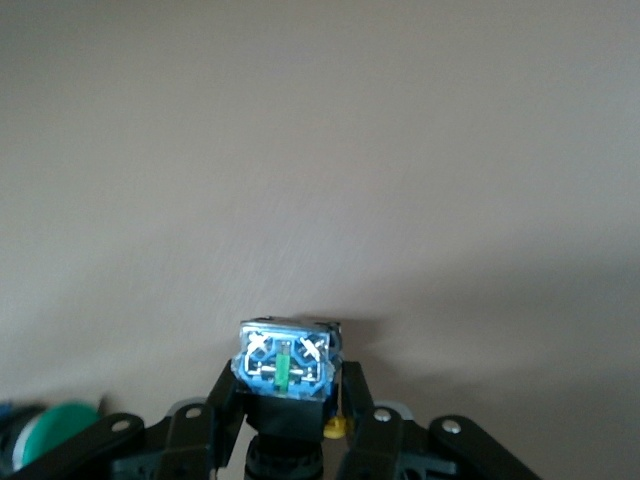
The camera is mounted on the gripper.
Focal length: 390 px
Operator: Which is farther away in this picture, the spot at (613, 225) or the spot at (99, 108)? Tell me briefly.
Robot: Farther: the spot at (99, 108)
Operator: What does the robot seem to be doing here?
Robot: It seems to be gripping or reaching for a small blue, see-through object with its black jaws.
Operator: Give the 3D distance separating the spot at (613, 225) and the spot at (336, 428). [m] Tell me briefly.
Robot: Roughly 0.139 m.
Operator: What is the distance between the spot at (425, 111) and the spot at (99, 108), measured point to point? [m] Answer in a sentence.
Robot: They're about 0.183 m apart.
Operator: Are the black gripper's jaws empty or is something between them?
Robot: Something is between them.
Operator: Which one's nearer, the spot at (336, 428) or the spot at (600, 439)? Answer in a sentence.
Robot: Pretty sure it's the spot at (336, 428).
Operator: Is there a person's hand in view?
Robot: No, none is visible.
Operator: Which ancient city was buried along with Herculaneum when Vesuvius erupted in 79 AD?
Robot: Pompeii
